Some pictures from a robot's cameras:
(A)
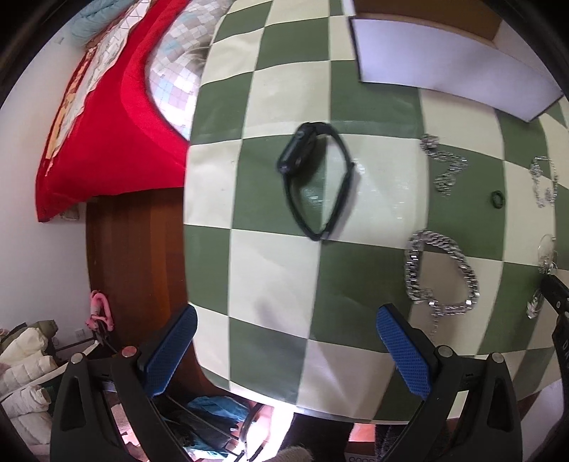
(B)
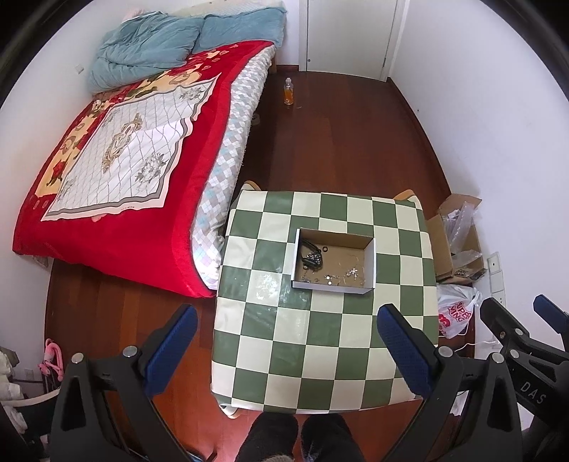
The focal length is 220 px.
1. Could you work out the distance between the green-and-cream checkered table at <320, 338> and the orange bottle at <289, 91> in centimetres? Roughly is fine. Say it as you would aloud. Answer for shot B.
One hundred sixty-two centimetres.
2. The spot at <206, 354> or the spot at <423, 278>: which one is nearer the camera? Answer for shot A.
The spot at <423, 278>.
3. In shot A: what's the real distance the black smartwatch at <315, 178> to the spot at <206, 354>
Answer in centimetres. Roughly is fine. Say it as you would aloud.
Twenty-one centimetres.
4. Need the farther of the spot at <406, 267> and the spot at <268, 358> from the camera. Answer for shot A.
The spot at <268, 358>.
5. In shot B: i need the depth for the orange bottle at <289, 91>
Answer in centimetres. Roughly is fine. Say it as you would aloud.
One hundred thirty-six centimetres.
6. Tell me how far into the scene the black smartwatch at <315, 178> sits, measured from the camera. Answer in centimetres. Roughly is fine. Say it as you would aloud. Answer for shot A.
Fifteen centimetres.
